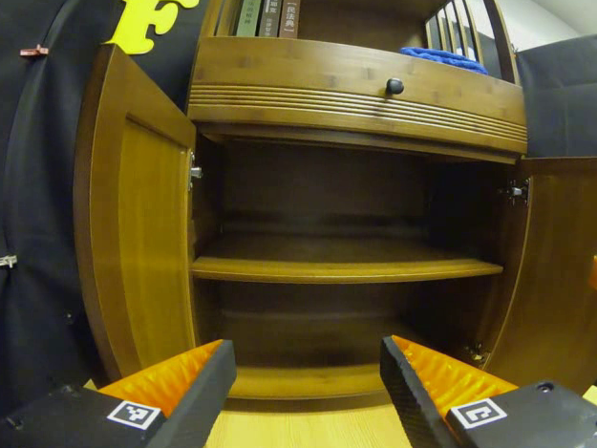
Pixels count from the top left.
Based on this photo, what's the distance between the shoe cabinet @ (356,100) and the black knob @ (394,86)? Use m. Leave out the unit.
0.057
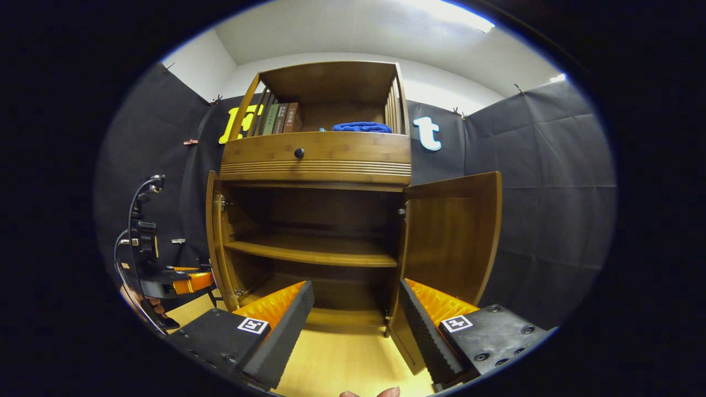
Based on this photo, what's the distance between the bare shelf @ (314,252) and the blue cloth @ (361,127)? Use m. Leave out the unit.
0.455
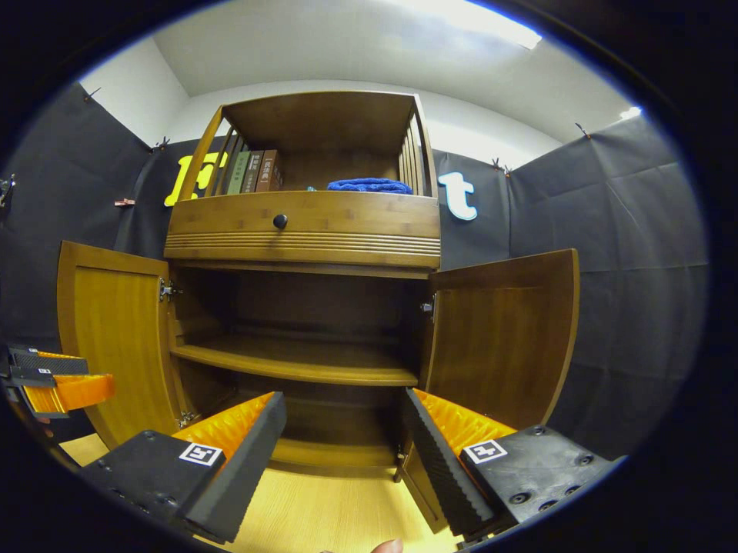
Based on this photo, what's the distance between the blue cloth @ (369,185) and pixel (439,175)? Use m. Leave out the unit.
0.726
